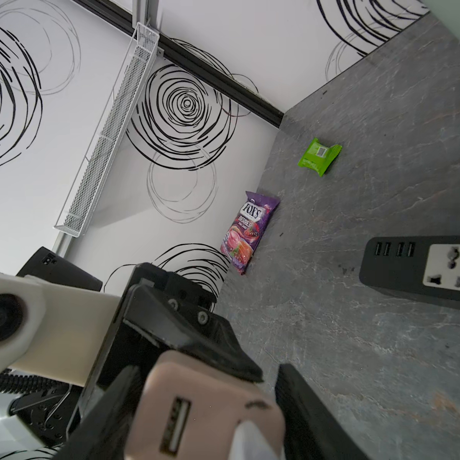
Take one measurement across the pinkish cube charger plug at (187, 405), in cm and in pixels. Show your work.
Real size ≈ 3.8 cm
Endpoints: (137, 405), (276, 405)
Size in the image = 276 − 137 = 139 px
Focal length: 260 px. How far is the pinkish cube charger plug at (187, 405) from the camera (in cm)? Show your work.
Distance = focal length × real size ÷ size in the image = 260 × 3.8 ÷ 139 = 7.1 cm
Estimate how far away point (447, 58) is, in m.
0.301
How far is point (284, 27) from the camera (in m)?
0.498
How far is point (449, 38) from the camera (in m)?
0.308
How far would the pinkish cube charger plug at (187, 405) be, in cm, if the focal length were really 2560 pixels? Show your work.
Distance = focal length × real size ÷ size in the image = 2560 × 3.8 ÷ 139 = 70.0 cm
